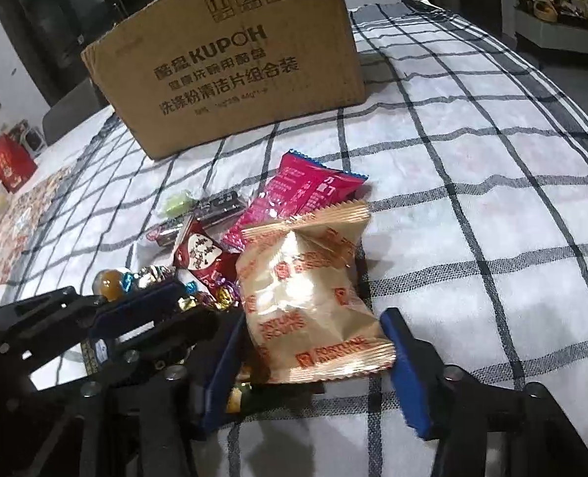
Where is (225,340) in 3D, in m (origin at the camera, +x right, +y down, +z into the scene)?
(-0.023, 0.034, 0.096)

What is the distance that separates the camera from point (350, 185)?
0.167 m

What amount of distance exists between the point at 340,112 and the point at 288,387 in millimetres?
214

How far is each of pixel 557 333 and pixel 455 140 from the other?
14.2 centimetres

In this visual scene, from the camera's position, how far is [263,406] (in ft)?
0.397

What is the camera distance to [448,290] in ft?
0.413

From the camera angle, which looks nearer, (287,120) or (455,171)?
(455,171)

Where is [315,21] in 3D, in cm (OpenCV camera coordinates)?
(1.3, -15.7, 18.0)

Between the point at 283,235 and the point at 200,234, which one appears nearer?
the point at 283,235

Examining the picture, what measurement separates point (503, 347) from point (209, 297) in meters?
0.145

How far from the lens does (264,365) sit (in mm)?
107

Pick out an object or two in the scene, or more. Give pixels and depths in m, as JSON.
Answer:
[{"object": "gold Fortune biscuit packet", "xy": [309, 305], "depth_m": 0.102}]

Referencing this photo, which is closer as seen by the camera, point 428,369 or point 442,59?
point 428,369

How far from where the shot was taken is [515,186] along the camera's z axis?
143mm

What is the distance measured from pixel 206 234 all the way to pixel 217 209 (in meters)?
0.019

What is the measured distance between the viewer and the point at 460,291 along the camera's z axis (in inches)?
4.85

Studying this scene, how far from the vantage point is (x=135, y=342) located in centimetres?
11.0

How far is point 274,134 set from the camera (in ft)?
0.826
